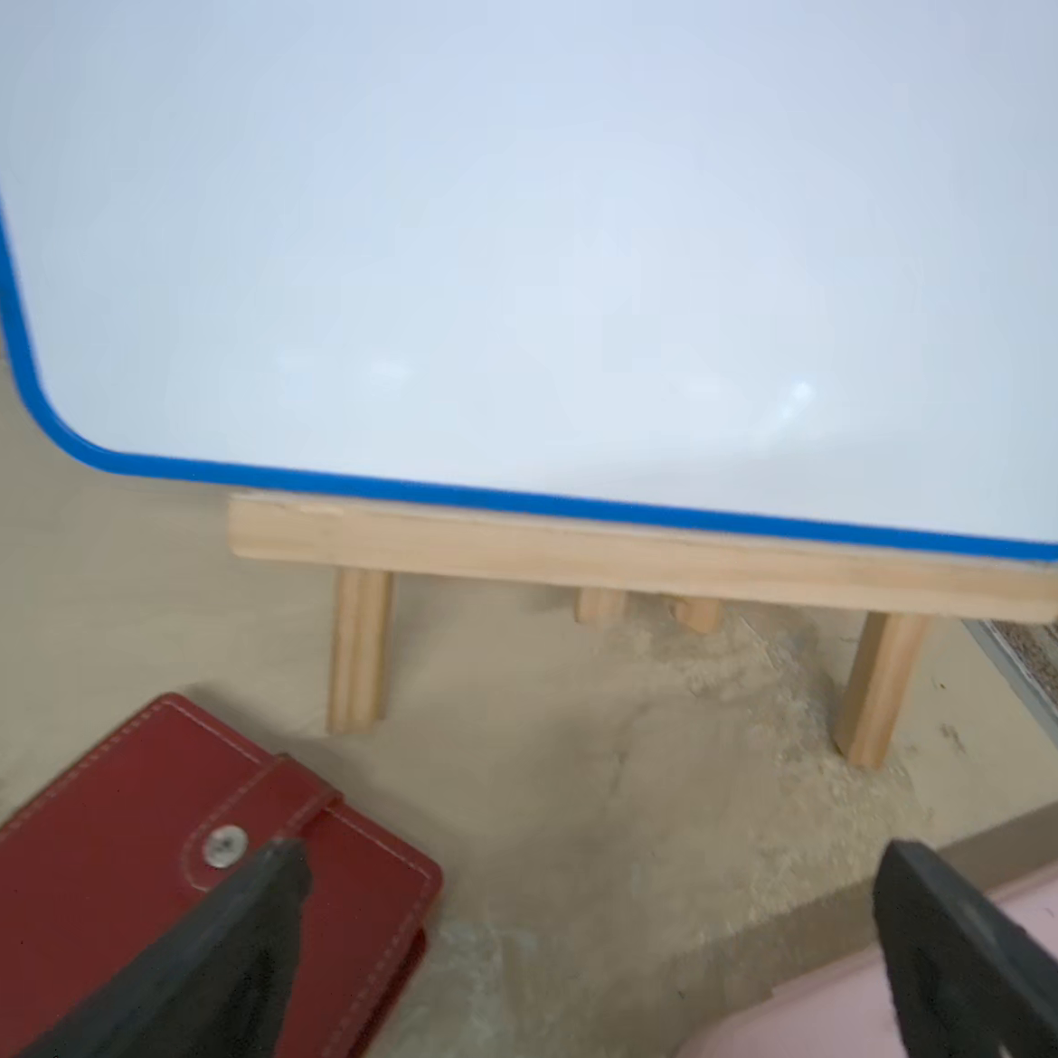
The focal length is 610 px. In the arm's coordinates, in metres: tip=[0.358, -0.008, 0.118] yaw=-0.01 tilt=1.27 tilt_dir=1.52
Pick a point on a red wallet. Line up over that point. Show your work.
Red wallet: pixel (93, 868)
Where the gripper would land: (541, 1020)
Offset right in the image ≈ -0.118 m
Offset up in the image ≈ 0.021 m
Image right, in the arm's axes = (cos(yaw), sin(yaw)) = (cos(-0.01), sin(-0.01)) = (1.000, -0.010)
Image up, in the arm's axes = (-sin(yaw), cos(yaw)) = (0.010, 1.000)
Move = offset right * image right + offset up * image up = -0.118 * (1.000, -0.010) + 0.021 * (0.010, 1.000) = (-0.118, 0.022) m
Goal = tip + move = (0.358, -0.008) + (-0.118, 0.022) = (0.240, 0.014) m
Distance to move = sqrt((-0.118)^2 + 0.022^2) = 0.120 m
Lined up already (within 0.02 m)? 0.120 >= 0.02, so no
